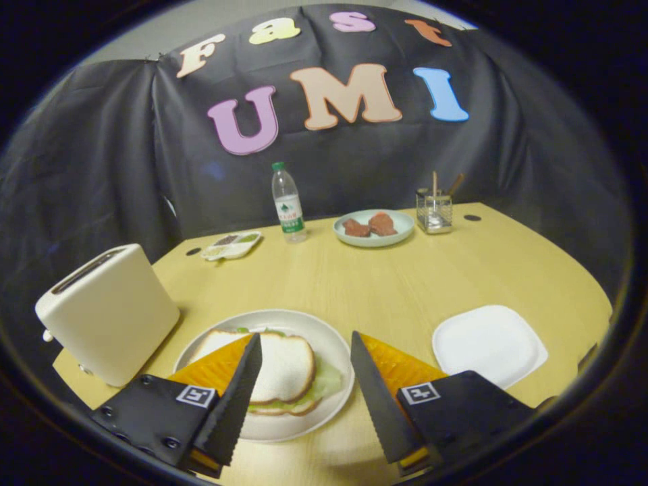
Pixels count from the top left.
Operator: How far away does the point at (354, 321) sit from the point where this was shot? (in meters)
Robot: roughly 0.302 meters
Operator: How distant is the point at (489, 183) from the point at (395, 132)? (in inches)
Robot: roughly 18.4 inches
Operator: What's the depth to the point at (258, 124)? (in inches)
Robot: roughly 30.4 inches
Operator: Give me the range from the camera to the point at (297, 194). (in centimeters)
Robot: roughly 58.1 centimeters
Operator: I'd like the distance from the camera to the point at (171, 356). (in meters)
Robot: roughly 0.246 meters
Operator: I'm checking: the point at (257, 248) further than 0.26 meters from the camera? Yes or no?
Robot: yes
